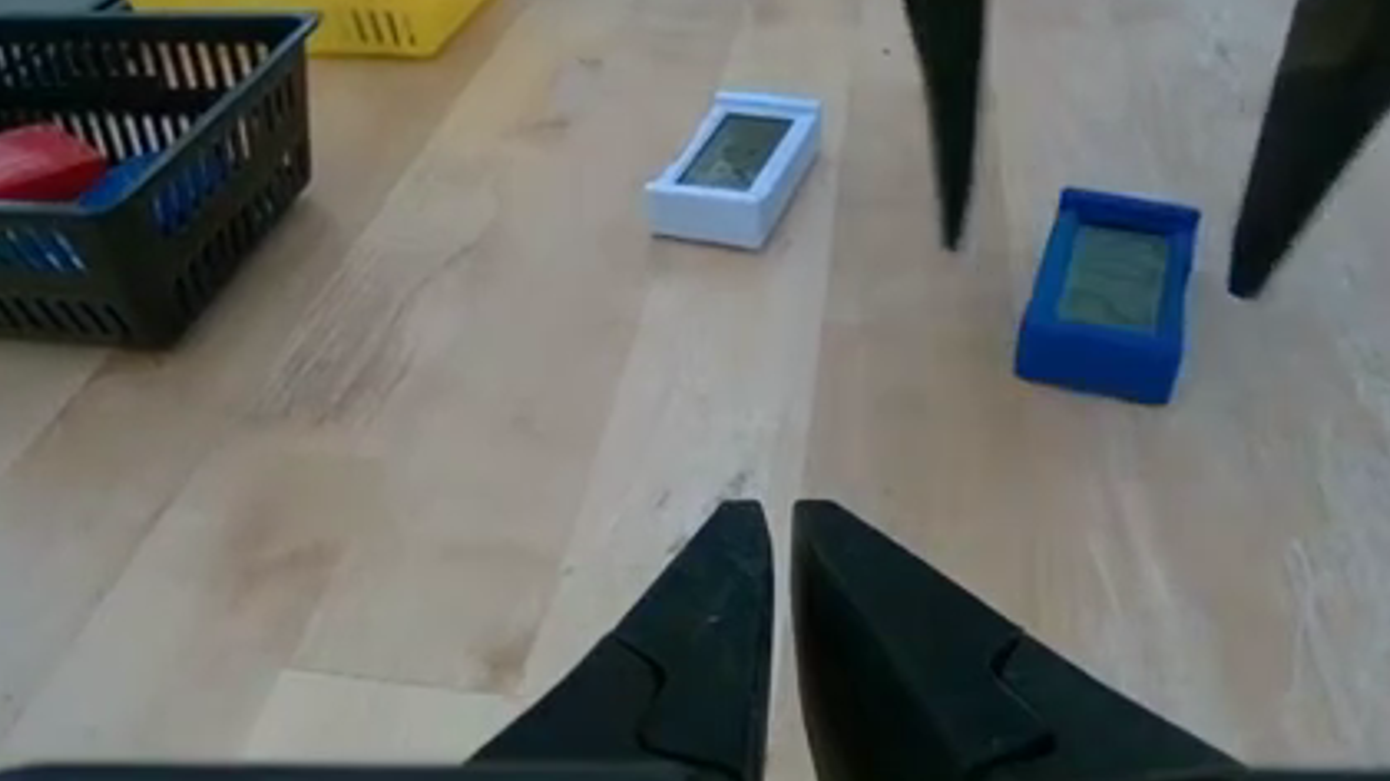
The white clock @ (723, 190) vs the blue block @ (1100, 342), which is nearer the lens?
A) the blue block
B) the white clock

A) the blue block

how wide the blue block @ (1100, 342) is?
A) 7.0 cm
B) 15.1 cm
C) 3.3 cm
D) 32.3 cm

C) 3.3 cm

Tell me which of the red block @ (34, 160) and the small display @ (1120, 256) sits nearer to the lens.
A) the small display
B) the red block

A) the small display

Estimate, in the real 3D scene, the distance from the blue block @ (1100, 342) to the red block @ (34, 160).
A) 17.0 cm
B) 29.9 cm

B) 29.9 cm

